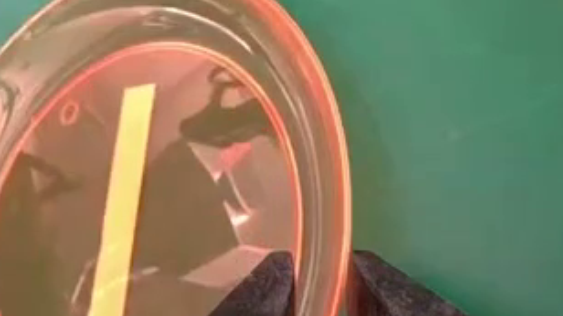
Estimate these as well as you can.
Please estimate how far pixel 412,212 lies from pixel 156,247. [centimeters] 6.7 cm
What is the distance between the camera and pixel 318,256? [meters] 0.127 m
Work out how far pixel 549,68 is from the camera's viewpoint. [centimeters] 11.9 cm
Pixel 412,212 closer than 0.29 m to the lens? yes
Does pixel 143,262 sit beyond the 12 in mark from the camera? no
